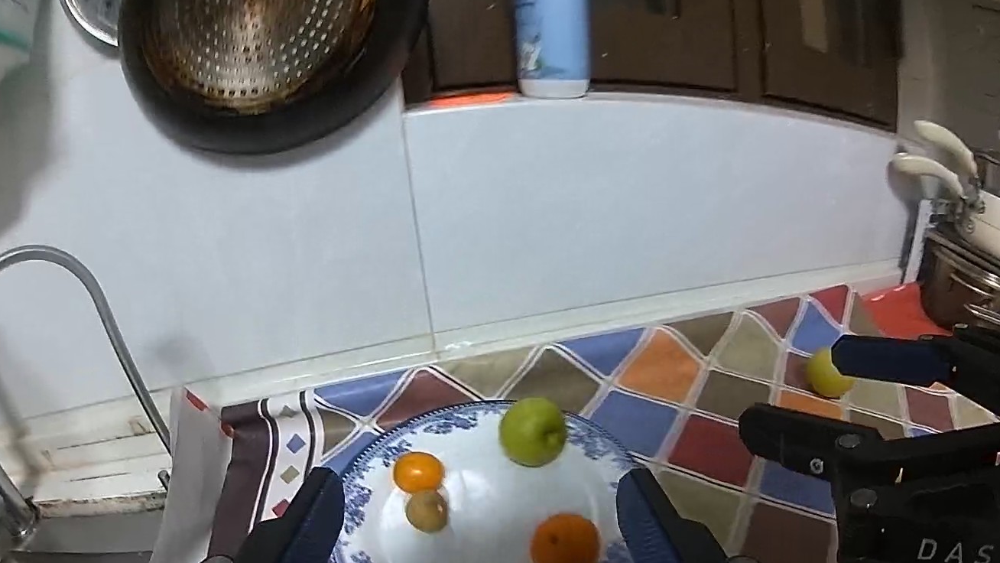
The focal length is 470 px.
Q1. If you cut the picture in two and binned the half without the pale yellow fruit at [823, 376], which half, right or left, did you bin?
1) left
2) right
A1. 1) left

Q2. To stack the apple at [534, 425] on top of the pale yellow fruit at [823, 376], which way across the picture must the apple be moved, right or left?
1) left
2) right
A2. 2) right

